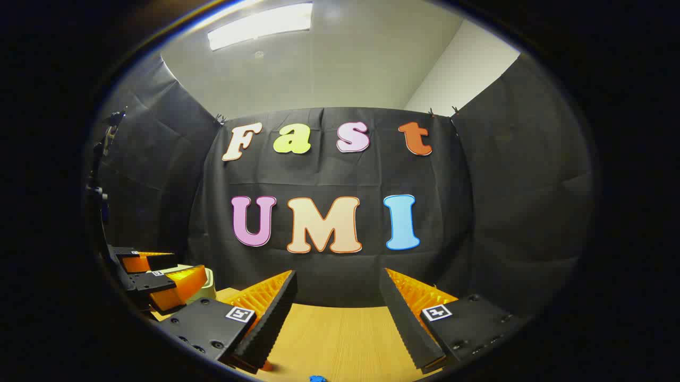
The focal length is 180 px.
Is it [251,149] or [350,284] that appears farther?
[251,149]

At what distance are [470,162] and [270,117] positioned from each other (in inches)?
51.32

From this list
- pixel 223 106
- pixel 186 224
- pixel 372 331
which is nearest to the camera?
pixel 372 331

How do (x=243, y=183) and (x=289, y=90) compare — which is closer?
(x=243, y=183)

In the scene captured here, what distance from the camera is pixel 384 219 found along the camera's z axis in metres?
0.736

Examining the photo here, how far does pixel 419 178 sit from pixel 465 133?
1.771 ft

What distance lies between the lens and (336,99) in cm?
220.0

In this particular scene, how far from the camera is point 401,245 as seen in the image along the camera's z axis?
0.691m

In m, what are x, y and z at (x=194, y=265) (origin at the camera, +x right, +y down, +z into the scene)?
(-0.779, 0.363, 0.681)

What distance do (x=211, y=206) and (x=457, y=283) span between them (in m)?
1.357

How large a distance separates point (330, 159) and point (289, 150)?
244mm

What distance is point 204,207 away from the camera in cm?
78.2

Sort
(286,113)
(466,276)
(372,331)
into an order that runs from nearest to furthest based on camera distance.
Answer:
(372,331) < (466,276) < (286,113)

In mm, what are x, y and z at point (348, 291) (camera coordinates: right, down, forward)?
(60, 405, 671)

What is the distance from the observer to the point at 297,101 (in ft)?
6.953

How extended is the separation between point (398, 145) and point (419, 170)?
20.3cm

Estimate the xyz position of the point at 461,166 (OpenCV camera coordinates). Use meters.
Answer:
(0.713, -0.264, 0.772)

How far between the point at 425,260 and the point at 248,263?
0.821 meters

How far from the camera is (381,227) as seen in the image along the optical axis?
28.61 inches

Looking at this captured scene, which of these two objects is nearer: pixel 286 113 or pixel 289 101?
pixel 286 113

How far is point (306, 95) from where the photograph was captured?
201.7cm

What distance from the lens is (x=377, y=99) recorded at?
218.2cm

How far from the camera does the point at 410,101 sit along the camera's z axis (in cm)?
199.2
